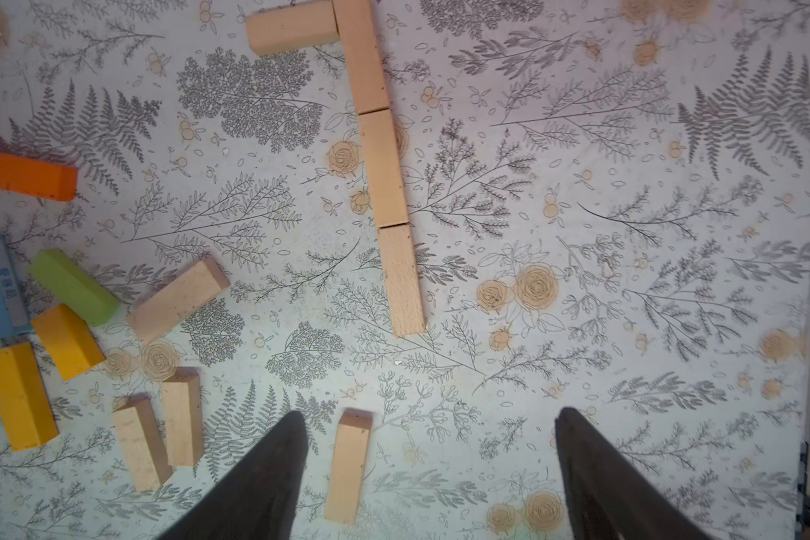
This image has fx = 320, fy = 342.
Query: if the hand moves 3.7in straight ahead, does it still fall short of the plain tan rectangular wooden bar seen at [202, 281]
Return a boolean.
Result: true
Query: What would it take, sideways and vertically, for the arm to point at the short tan block seen at [303, 25]? In inches, please.
Result: The lateral and vertical move bringing the gripper in line with the short tan block seen at [303, 25] is 4.2in left and 4.9in up.
Query: After going 6in forward, am I still short of the short tan block seen at [303, 25]? Return a boolean.
Result: true
Query: The gripper must shift which way to line up with the plain tan rectangular wooden bar seen at [202, 281], left or right?
Result: To center on the plain tan rectangular wooden bar seen at [202, 281], the arm must translate left.
